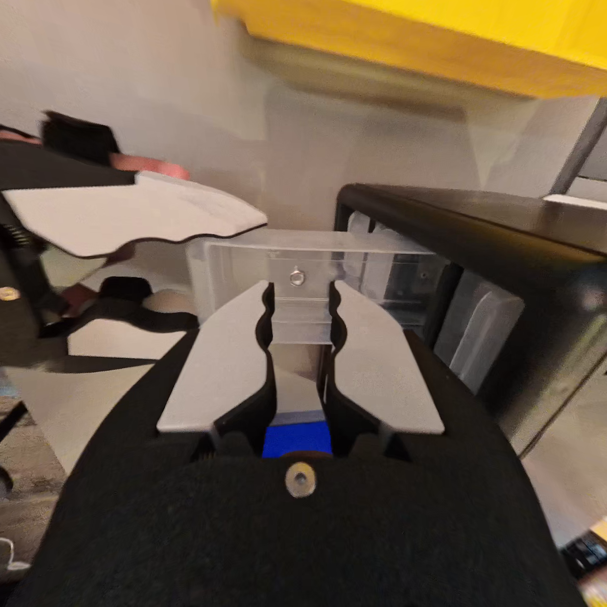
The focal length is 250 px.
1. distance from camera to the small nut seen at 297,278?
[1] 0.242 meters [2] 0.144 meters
2
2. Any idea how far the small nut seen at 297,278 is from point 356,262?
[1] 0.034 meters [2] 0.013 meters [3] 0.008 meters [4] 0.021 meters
1
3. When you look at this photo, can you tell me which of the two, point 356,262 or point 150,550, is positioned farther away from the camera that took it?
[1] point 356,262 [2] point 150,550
1
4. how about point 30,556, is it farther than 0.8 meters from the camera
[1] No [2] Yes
2
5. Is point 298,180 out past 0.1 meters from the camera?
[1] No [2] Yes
2
